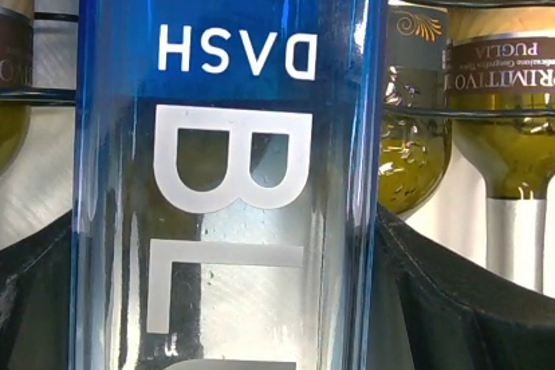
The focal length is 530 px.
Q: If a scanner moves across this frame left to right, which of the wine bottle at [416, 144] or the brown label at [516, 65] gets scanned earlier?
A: The wine bottle
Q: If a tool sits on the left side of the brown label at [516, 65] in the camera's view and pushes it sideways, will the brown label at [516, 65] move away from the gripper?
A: Yes
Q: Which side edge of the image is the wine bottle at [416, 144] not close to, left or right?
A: Left
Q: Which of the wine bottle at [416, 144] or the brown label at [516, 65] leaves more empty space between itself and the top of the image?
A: The wine bottle
